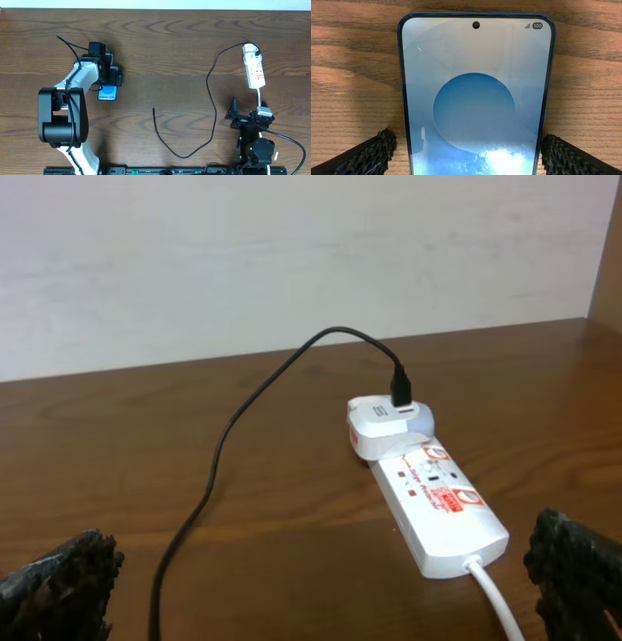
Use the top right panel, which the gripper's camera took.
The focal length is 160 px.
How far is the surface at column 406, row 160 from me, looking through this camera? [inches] 4in.
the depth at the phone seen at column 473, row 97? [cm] 8cm.
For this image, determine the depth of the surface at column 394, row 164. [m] 0.10m.
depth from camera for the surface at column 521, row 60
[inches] 3in.
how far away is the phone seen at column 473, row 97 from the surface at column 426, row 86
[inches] 1in.
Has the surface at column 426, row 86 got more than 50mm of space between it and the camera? Yes.
